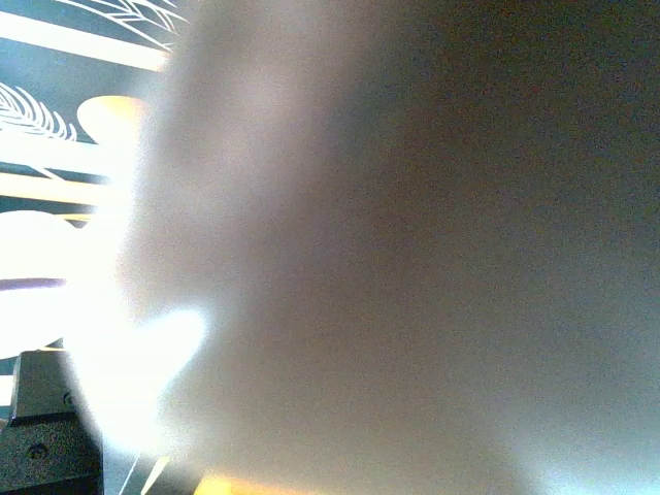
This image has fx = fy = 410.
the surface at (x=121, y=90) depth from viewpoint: 0.65 meters
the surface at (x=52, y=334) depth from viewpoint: 0.65 meters
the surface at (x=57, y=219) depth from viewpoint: 0.72 meters
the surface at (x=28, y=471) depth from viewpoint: 0.13 meters
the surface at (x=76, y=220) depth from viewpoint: 0.73 meters
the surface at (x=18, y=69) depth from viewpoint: 0.60 meters
